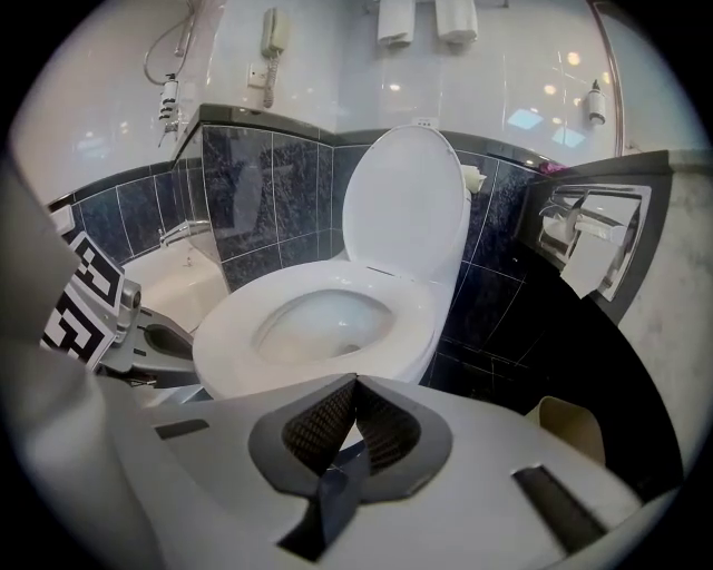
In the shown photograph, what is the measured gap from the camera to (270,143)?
415 mm

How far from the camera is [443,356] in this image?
0.701 metres

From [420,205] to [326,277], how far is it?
0.321 meters

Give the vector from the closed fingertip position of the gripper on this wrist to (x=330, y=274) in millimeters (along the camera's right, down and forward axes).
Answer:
(-70, -95, 354)

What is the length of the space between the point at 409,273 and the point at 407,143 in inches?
14.81

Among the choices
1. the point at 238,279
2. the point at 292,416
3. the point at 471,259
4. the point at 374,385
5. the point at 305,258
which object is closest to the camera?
the point at 292,416

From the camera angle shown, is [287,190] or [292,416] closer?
[292,416]

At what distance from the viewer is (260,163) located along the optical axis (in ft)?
1.391

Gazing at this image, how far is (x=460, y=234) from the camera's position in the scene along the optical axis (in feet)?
1.257

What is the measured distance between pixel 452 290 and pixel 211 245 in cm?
79.3

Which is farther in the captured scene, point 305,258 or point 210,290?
point 305,258

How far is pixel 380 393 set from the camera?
0.269 feet

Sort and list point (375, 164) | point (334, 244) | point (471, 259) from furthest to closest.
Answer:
point (334, 244) > point (471, 259) > point (375, 164)

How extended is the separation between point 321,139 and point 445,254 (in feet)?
2.263

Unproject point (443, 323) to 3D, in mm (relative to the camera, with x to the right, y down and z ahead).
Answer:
(199, 78, 362)

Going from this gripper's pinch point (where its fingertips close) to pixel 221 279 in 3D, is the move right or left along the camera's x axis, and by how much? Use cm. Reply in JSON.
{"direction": "left", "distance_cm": 46.4}

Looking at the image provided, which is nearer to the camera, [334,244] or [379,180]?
[379,180]

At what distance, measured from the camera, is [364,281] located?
0.446 meters

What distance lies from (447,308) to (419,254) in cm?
16.3

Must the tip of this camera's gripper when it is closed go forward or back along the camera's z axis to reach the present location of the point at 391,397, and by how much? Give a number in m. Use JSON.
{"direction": "back", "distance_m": 0.030}

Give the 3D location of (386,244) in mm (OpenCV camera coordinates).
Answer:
(82, -133, 481)

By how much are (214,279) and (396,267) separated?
593 mm

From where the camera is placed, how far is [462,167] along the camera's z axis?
41.7 cm

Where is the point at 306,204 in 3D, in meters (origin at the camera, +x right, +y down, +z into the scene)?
(-0.222, -0.371, 0.670)

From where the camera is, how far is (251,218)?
1.587 feet

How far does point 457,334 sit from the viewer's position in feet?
2.464

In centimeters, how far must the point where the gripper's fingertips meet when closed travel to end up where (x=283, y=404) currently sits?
5.0
